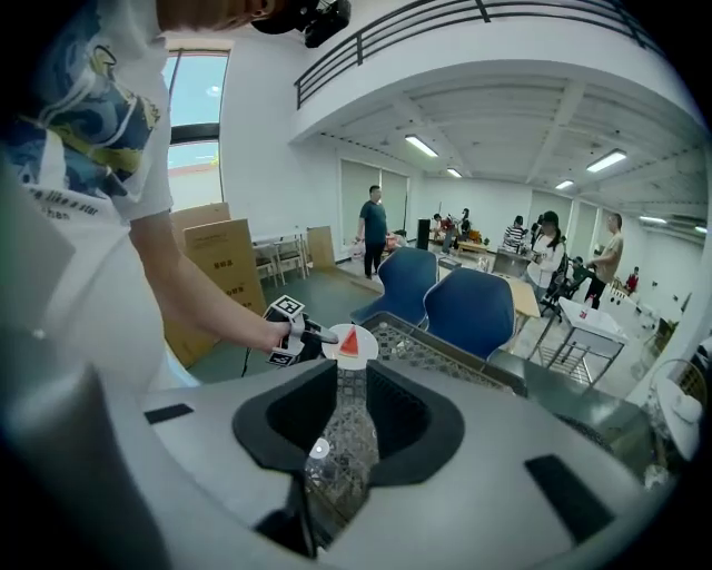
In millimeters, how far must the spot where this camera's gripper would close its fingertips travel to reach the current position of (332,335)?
338

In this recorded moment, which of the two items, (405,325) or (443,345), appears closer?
(443,345)

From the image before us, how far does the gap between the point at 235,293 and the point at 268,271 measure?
1.345 m

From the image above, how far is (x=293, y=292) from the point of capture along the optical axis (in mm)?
2391

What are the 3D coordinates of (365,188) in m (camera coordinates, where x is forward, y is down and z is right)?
(4.192, -2.485, 0.280)

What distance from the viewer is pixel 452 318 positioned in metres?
0.768

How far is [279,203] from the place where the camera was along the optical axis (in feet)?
9.228

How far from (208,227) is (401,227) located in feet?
19.219

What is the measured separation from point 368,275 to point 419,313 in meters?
2.279

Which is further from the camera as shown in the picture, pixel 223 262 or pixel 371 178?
pixel 371 178

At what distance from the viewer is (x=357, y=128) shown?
8.255ft

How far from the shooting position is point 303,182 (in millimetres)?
2973

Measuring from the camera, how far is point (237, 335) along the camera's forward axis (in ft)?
0.971

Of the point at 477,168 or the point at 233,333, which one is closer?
the point at 233,333

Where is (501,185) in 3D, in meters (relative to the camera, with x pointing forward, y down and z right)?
(3.997, -3.107, 4.728)

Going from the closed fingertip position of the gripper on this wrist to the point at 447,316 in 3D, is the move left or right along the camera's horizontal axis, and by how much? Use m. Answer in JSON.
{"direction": "right", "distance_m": 0.478}

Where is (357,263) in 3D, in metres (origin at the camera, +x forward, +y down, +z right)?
(4.162, -0.448, 0.065)

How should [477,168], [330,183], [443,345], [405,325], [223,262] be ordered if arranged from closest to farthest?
[443,345], [405,325], [223,262], [330,183], [477,168]

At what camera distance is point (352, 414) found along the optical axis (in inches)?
13.83

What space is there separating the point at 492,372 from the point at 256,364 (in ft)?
4.995

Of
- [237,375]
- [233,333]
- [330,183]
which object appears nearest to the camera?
[233,333]

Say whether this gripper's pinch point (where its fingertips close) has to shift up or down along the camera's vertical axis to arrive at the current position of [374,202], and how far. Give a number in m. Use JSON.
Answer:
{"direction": "up", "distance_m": 1.410}

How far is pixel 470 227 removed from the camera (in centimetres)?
509.2

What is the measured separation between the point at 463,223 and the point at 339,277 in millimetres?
4696

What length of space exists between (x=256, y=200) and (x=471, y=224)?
631.8cm

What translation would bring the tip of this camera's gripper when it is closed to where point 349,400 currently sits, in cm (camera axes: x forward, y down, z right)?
(28.2, 25.8, -0.6)

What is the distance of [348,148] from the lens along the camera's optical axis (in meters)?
3.346
